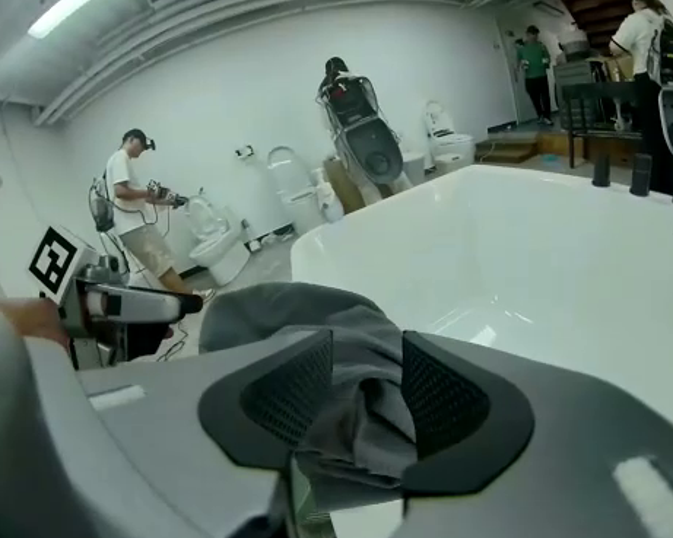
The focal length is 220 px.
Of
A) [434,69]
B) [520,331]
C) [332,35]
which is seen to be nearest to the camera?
[520,331]

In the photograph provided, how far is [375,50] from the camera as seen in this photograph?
1.81 meters

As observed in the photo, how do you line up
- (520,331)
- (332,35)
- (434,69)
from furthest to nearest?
(434,69) → (332,35) → (520,331)

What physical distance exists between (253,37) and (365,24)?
1347 mm

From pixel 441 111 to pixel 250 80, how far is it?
7.840ft

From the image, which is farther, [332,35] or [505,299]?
[332,35]

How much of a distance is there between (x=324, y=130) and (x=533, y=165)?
7.966ft

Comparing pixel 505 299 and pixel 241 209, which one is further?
pixel 241 209

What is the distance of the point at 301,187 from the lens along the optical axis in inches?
87.18

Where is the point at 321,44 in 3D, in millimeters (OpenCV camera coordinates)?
(-255, -2462, 1701)

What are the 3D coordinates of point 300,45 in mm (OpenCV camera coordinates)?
(-497, -2390, 1676)

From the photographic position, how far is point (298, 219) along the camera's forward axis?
2042mm

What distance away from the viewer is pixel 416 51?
1.86 metres

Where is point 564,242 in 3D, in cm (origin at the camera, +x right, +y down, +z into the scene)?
(57.7, -4.0, 39.1)

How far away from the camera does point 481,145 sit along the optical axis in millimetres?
2465

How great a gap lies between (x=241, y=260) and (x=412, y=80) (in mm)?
2956

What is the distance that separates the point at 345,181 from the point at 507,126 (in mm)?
3272

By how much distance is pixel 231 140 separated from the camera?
6.641 feet

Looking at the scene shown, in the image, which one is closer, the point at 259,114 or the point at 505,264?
the point at 505,264

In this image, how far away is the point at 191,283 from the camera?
2.30 metres

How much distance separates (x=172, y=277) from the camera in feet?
5.13

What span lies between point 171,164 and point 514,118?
516.4 cm

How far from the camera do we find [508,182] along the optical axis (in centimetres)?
50.1
